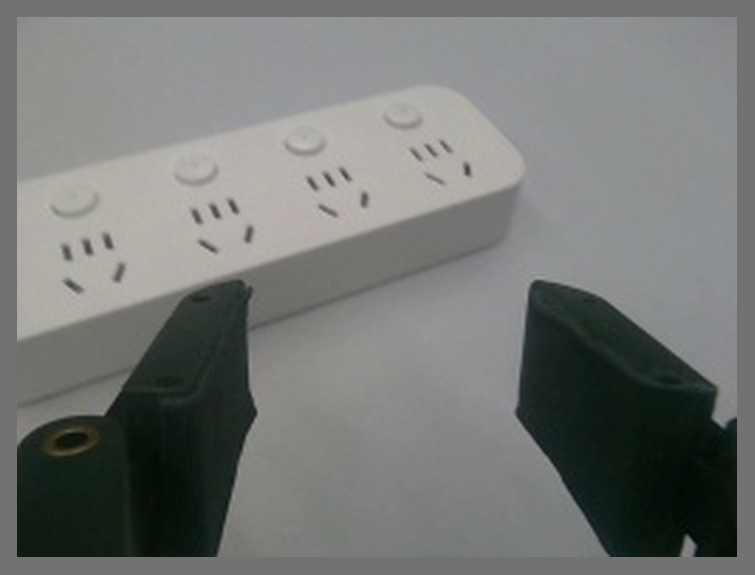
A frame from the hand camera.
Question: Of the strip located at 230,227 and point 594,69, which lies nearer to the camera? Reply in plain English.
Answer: Comparing the strip located at 230,227 with point 594,69, the nearer to the camera is the strip located at 230,227.

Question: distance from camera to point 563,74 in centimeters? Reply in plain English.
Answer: From the lens, point 563,74 is about 33.8 cm away.

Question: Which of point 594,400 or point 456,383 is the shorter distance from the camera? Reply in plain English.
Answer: Of the two, point 594,400 and point 456,383, the one nearest the camera is point 594,400.

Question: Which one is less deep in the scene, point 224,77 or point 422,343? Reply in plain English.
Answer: Weighing point 224,77 against point 422,343 for camera distance, the nearer is point 422,343.

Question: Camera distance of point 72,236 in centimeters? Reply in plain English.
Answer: The distance from the camera to point 72,236 is 18.9 cm.

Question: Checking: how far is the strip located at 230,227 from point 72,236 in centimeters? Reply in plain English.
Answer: The estimated distance from point 72,236 to the strip located at 230,227 is 5.1 cm.

